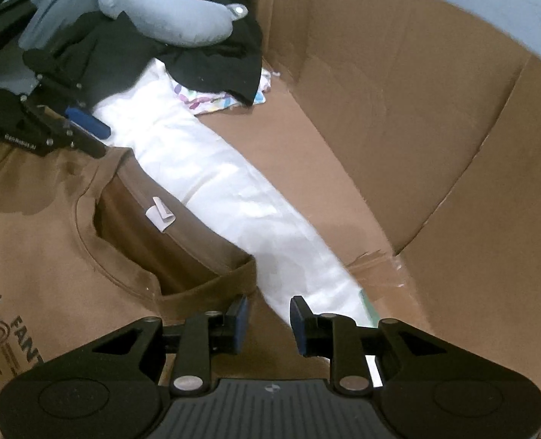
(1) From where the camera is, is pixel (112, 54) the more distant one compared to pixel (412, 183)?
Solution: Yes.
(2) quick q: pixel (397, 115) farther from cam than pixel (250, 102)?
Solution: No.
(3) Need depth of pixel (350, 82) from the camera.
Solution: About 279 millimetres.
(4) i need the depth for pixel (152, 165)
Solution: About 259 millimetres.
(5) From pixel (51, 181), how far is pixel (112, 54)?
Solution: About 183 millimetres.
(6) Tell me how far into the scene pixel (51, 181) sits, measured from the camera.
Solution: About 234 millimetres.
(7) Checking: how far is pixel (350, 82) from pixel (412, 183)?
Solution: About 137 millimetres.
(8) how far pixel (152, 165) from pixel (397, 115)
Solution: About 239 millimetres.
